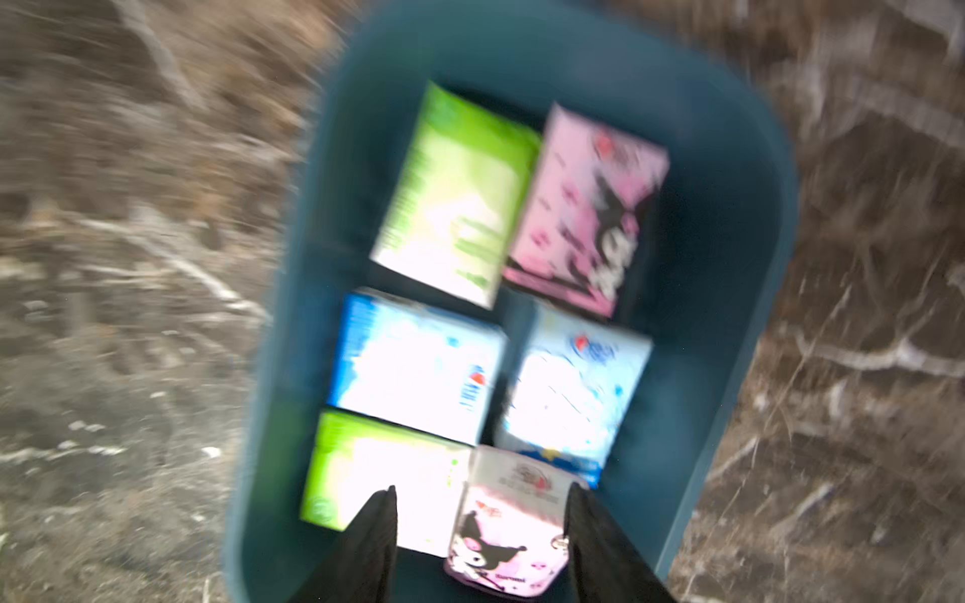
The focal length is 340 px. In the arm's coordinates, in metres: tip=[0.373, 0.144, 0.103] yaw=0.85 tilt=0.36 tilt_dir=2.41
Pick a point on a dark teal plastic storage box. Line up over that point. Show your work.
Dark teal plastic storage box: pixel (520, 55)
Spot straight below the gripper: (479, 411)
Error right in the image ≈ 0.014 m
Error up in the image ≈ 0.134 m
Image right, in the arm's axes = (cos(yaw), sin(yaw)) = (cos(0.85), sin(0.85)) = (0.660, 0.751)
Image up, in the arm's axes = (-sin(yaw), cos(yaw)) = (-0.751, 0.660)
Move = error right × image right + error up × image up = 0.014 × (0.660, 0.751) + 0.134 × (-0.751, 0.660) = (-0.091, 0.099) m
New position = tip + move = (0.373, 0.144) + (-0.091, 0.099) = (0.282, 0.243) m
Length of the move = √((-0.091)² + 0.099²) = 0.134 m
Lined up to begin with (within 0.02 m)? 0.134 ≥ 0.02, so no
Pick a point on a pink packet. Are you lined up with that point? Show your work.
Pink packet: pixel (601, 172)
Spot straight below the gripper: (479, 411)
Error right in the image ≈ 0.050 m
Error up in the image ≈ 0.098 m
Image right, in the arm's axes = (cos(yaw), sin(yaw)) = (cos(0.85), sin(0.85)) = (0.660, 0.751)
Image up, in the arm's axes = (-sin(yaw), cos(yaw)) = (-0.751, 0.660)
Move = error right × image right + error up × image up = 0.050 × (0.660, 0.751) + 0.098 × (-0.751, 0.660) = (-0.041, 0.102) m
New position = tip + move = (0.373, 0.144) + (-0.041, 0.102) = (0.332, 0.246) m
Length of the move = √((-0.041)² + 0.102²) = 0.110 m
Lined up (within 0.02 m)? 0.110 ≥ 0.02, so no
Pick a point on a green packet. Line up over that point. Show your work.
Green packet: pixel (470, 160)
Spot straight below the gripper: (479, 411)
Error right in the image ≈ -0.005 m
Error up in the image ≈ 0.102 m
Image right, in the arm's axes = (cos(yaw), sin(yaw)) = (cos(0.85), sin(0.85)) = (0.660, 0.751)
Image up, in the arm's axes = (-sin(yaw), cos(yaw)) = (-0.751, 0.660)
Move = error right × image right + error up × image up = -0.005 × (0.660, 0.751) + 0.102 × (-0.751, 0.660) = (-0.080, 0.064) m
New position = tip + move = (0.373, 0.144) + (-0.080, 0.064) = (0.293, 0.208) m
Length of the move = √((-0.080)² + 0.064²) = 0.102 m
Lined up to begin with (within 0.02 m)? 0.102 ≥ 0.02, so no
